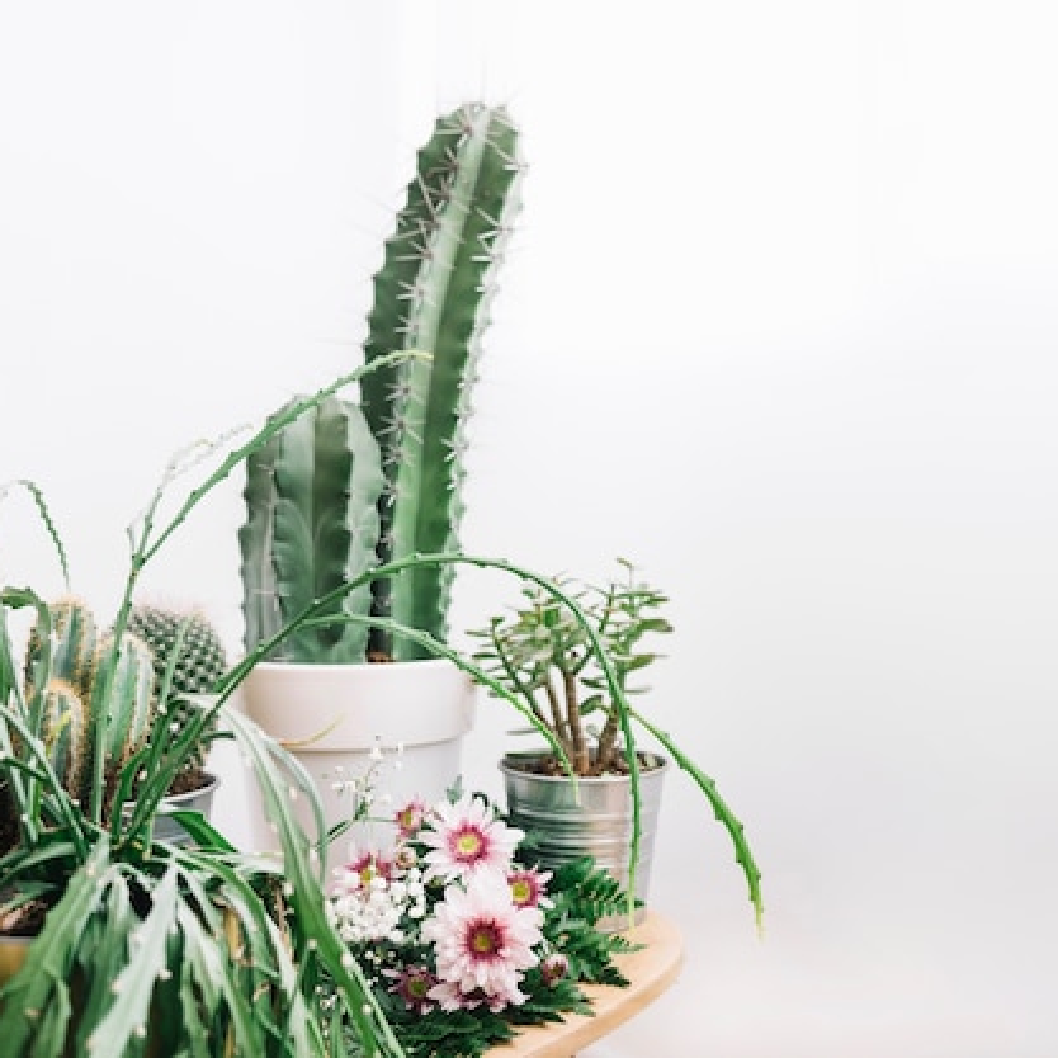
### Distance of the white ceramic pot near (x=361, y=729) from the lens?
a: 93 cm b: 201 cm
a

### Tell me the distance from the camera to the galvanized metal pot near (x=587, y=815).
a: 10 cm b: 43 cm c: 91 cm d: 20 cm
c

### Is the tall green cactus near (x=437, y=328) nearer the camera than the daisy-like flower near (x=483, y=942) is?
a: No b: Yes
a

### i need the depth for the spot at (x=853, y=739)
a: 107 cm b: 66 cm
a

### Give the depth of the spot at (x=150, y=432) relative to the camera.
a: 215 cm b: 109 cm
b

